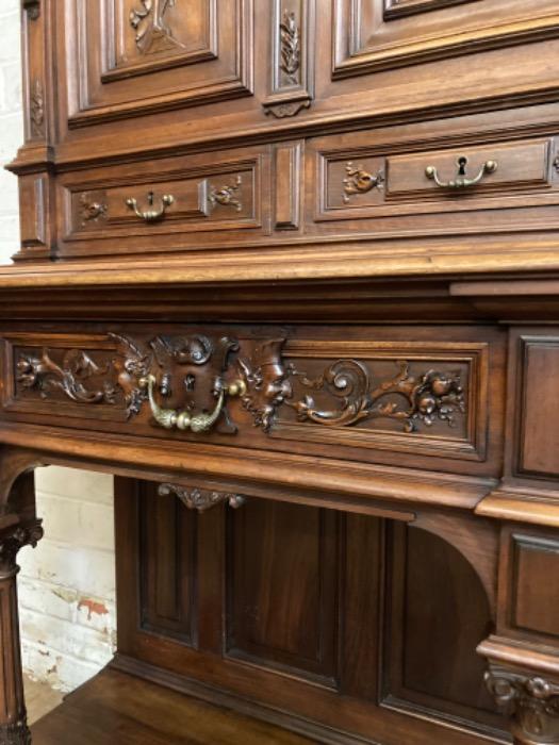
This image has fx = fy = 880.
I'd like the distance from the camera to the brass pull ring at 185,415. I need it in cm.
115.2cm
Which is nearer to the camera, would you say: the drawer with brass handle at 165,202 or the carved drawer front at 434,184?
the carved drawer front
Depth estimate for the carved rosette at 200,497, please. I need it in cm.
118.3cm
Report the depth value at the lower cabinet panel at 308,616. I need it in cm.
170.6cm
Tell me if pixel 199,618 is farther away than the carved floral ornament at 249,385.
yes
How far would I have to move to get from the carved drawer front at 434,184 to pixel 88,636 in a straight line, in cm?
141.4cm
